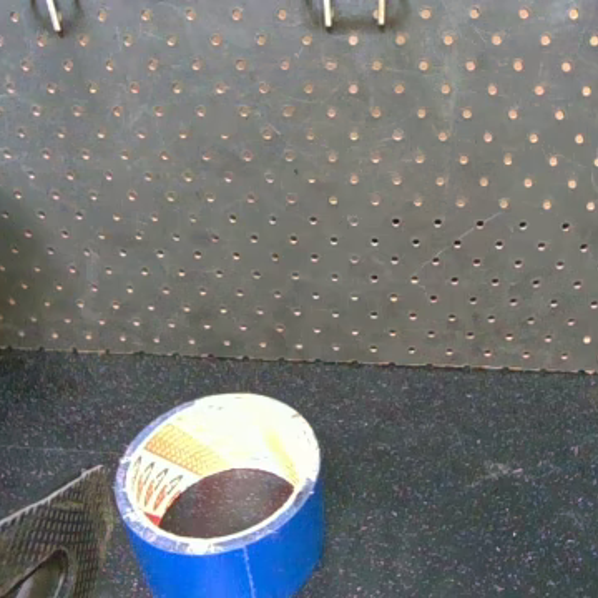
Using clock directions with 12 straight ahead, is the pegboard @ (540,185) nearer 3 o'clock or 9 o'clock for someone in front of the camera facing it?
9 o'clock
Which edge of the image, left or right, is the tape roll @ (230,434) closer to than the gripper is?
left
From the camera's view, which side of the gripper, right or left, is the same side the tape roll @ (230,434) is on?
left
